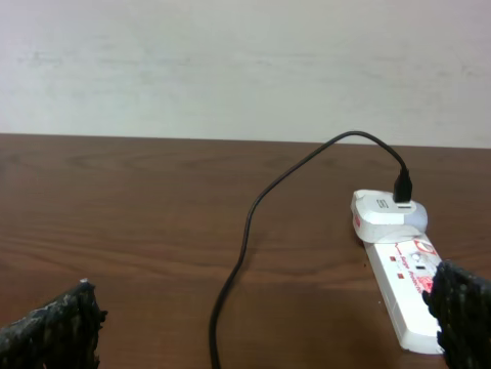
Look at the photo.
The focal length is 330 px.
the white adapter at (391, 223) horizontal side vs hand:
right
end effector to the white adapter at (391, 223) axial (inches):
8.1
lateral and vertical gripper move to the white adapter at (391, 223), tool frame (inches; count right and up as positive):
(5.2, -3.9)
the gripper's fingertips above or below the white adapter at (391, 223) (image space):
below
